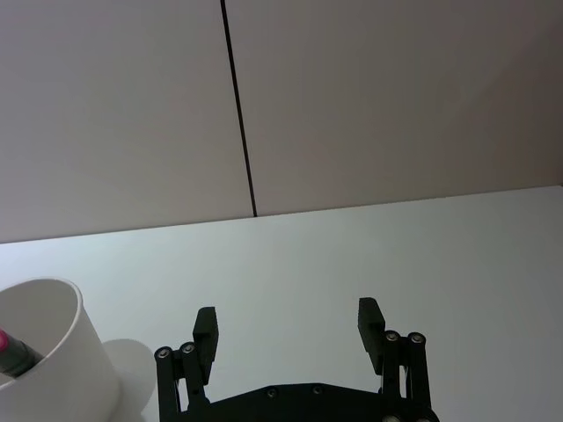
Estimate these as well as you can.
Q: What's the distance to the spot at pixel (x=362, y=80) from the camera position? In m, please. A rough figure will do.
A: 0.42 m.
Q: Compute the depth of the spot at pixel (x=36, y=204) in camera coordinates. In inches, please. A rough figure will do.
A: 19 in.
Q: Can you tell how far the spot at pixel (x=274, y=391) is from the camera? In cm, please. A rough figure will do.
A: 11 cm.
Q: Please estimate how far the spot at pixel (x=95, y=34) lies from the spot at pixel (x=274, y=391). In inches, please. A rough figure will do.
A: 16 in.
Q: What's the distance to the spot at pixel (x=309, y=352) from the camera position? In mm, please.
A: 349 mm.
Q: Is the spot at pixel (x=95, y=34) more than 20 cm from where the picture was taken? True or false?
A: True.
